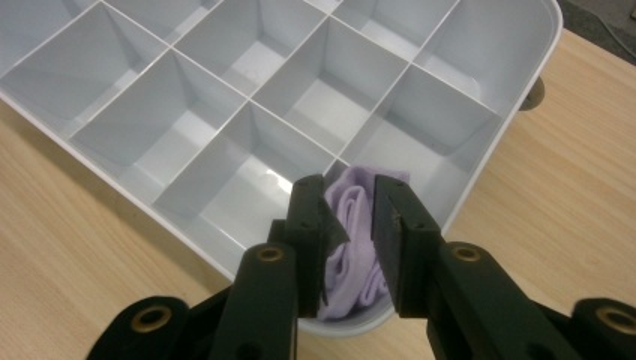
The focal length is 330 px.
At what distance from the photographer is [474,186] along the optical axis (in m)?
0.234

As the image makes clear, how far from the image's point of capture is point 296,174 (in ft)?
0.749

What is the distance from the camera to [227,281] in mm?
207

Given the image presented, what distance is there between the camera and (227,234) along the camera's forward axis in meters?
0.213

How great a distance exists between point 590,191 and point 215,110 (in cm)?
28.0

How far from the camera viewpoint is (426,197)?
22.3cm

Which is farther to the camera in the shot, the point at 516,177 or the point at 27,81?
the point at 516,177

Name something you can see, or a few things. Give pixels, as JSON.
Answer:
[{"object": "lilac cloth", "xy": [353, 248]}]

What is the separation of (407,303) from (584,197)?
233mm

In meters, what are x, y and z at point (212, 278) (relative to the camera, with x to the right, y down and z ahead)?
(-0.067, 0.063, 0.207)

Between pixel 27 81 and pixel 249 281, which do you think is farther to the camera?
pixel 27 81

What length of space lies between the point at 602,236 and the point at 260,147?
9.71 inches

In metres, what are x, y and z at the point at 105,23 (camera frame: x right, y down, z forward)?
(-0.141, -0.105, 0.216)

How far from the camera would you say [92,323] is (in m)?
0.197

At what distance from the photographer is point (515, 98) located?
0.175 m

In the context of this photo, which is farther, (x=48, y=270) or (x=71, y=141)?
(x=48, y=270)

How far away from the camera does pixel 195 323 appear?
6.2 cm

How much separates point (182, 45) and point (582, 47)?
0.323m
